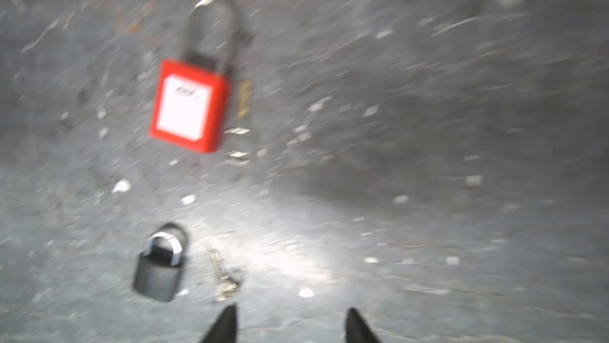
The red padlock located at column 192, row 90: left or right of the hand?

Left

Is it a move to the right to line the TCP up with the black padlock located at column 160, row 266? Return a boolean.

False

Looking at the image, how far left or right of the fingertips is the small key located at column 228, row 287 in centimeters?

Left: 4.7 centimeters

Determine the vertical component, in the gripper camera image, of the red padlock located at column 192, row 90's offset from the gripper's pointing line. (Unit: centimeters)

Up: 7.2 centimeters

